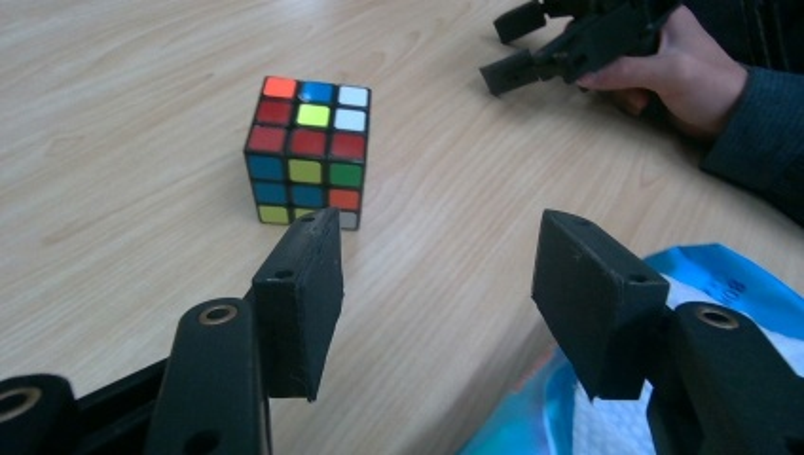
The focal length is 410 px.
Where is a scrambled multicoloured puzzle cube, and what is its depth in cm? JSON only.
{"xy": [308, 137], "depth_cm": 19.3}
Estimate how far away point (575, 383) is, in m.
0.138
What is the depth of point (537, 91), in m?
0.337
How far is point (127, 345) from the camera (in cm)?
18.4
